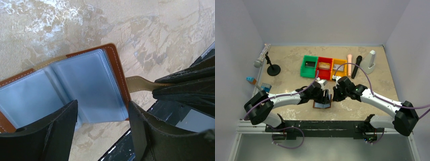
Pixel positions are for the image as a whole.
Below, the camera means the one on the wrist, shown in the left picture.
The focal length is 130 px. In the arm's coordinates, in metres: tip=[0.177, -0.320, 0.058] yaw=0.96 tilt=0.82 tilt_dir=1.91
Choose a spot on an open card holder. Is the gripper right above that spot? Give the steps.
Open card holder: pixel (91, 79)
Going straight down, the gripper lands at: (100, 102)
Error right in the picture: about -0.011 m
Error up in the picture: about 0.028 m
Picture right, in the arm's axes = (cos(yaw), sin(yaw)) = (cos(0.96), sin(0.96)) = (0.574, 0.819)
Picture up, in the arm's axes = (-sin(yaw), cos(yaw)) = (-0.819, 0.574)
Move = error right * picture right + error up * picture up = -0.011 * (0.574, 0.819) + 0.028 * (-0.819, 0.574) = (-0.029, 0.007) m
Goal = tip + move = (0.177, -0.320) + (-0.029, 0.007) = (0.148, -0.313) m
Distance to move = sqrt((-0.029)^2 + 0.007^2) = 0.030 m
Lined up (within 0.02 m)? 0.030 >= 0.02, so no
